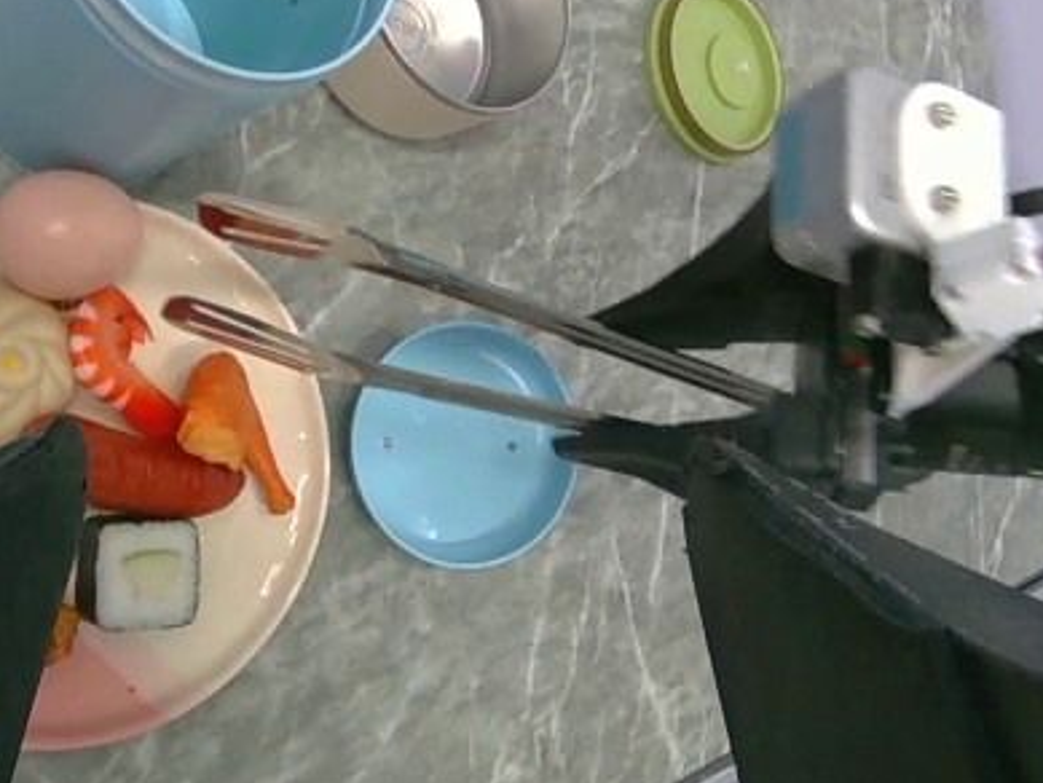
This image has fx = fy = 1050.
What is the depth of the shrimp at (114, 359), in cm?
39.3
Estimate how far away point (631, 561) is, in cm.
58.2
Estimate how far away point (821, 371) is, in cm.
27.4
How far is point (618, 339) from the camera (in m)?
0.358
